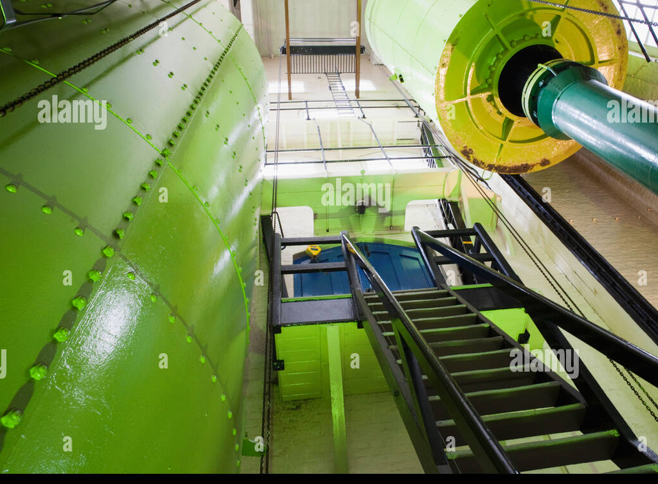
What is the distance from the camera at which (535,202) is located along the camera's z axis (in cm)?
688

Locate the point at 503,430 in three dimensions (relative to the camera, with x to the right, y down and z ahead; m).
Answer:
(1.16, 1.25, 2.74)

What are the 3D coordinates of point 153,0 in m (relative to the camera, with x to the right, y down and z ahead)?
(-1.92, -2.66, 4.61)

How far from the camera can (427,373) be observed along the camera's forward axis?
98.9 inches

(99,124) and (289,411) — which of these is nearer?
(99,124)

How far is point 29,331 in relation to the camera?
55.6 inches

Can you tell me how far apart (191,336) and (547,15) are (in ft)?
15.3

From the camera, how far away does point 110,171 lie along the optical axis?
83.9 inches

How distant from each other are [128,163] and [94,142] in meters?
0.20

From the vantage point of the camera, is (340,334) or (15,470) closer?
(15,470)

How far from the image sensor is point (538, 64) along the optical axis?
3972 millimetres

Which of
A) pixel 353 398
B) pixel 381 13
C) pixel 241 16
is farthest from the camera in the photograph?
pixel 241 16

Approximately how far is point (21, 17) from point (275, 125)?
30.1 ft

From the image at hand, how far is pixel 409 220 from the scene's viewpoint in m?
12.3

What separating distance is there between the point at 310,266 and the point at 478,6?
3787 millimetres

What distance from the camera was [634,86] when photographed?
6.00 m

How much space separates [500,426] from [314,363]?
3.63 meters

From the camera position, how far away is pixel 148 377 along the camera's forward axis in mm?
1840

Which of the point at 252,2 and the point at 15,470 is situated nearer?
the point at 15,470

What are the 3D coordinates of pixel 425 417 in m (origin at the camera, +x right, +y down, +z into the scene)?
(0.62, 1.11, 2.64)

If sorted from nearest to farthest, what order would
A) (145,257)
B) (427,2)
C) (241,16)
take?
(145,257) < (427,2) < (241,16)

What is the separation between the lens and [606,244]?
5727 mm
